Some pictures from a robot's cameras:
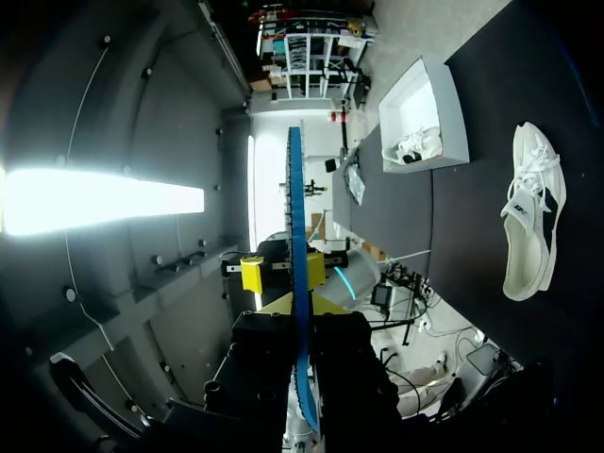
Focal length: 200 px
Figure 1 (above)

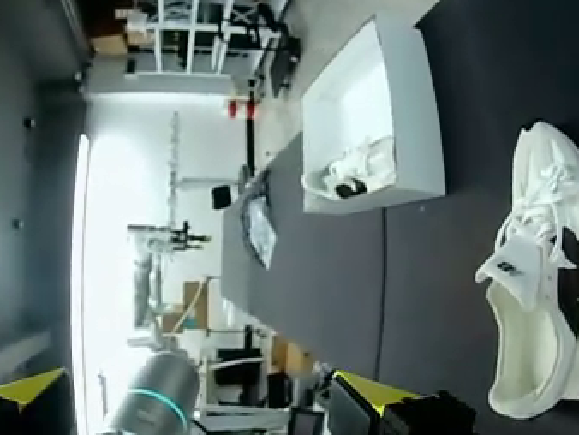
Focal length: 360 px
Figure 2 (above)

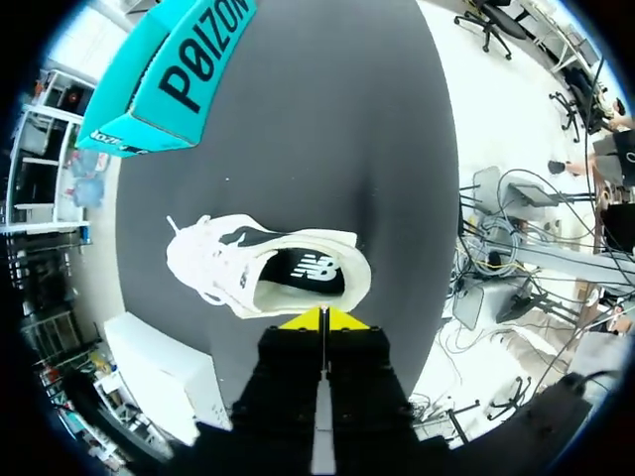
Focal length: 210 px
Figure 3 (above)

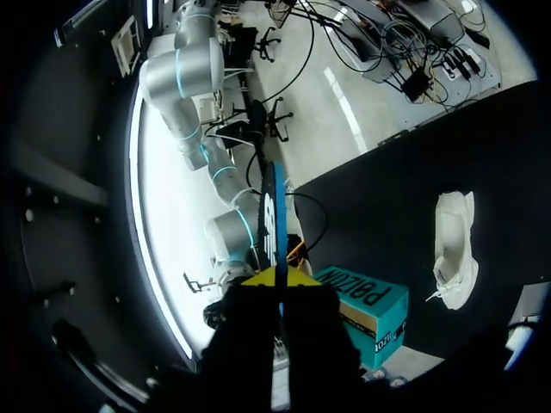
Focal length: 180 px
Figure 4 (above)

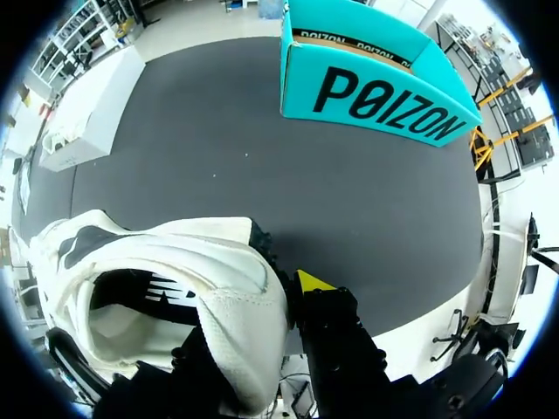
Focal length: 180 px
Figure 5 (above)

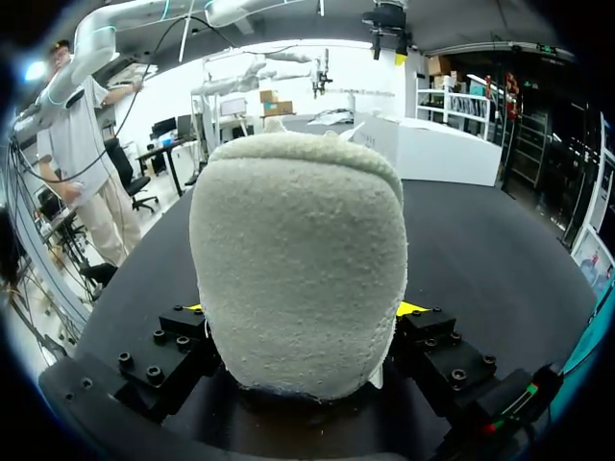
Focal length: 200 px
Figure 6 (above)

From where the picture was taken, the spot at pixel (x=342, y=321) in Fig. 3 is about 0.10 m away.
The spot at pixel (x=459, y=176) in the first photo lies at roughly 0.40 m from the camera.
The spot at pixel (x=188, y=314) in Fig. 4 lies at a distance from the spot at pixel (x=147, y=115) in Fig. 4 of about 4.06 m.
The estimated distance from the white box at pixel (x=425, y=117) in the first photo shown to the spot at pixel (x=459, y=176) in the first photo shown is 0.25 m.
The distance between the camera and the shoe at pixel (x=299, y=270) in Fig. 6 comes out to 0.05 m.
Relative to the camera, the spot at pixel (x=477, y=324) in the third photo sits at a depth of 0.70 m.
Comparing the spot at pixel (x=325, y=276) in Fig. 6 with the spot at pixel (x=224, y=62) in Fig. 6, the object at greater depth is the spot at pixel (x=224, y=62) in Fig. 6.
